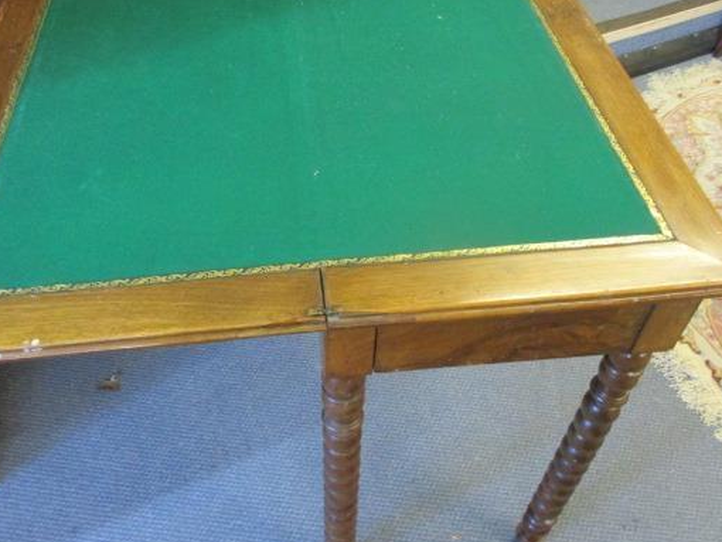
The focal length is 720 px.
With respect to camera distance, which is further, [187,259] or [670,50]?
[670,50]

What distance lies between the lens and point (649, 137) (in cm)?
99

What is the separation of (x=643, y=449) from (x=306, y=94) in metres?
1.10

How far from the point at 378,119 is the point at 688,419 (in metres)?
1.11

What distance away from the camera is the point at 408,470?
61.4 inches

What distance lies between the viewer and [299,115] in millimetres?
1017

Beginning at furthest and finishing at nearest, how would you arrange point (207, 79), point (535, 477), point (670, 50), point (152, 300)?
point (670, 50)
point (535, 477)
point (207, 79)
point (152, 300)

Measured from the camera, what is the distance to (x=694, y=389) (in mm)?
1707

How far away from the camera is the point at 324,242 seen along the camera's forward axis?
0.85m

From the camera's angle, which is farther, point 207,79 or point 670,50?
point 670,50

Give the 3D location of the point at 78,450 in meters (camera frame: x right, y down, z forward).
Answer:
(-0.61, 0.39, 1.57)

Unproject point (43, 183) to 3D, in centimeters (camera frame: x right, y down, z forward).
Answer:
(-41, -11, 91)

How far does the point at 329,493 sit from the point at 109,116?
2.16 feet

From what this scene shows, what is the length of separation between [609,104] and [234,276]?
604 millimetres

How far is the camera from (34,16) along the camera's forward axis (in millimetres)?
1182

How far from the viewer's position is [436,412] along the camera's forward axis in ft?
5.43

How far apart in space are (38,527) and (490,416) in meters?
0.98

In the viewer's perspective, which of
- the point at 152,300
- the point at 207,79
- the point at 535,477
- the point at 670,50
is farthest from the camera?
the point at 670,50

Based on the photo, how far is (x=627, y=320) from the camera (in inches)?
36.0

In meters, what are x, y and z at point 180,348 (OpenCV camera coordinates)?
(-0.44, 0.19, 1.76)

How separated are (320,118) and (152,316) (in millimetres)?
393

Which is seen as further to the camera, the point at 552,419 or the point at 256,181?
the point at 552,419

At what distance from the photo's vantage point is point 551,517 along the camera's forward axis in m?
1.32
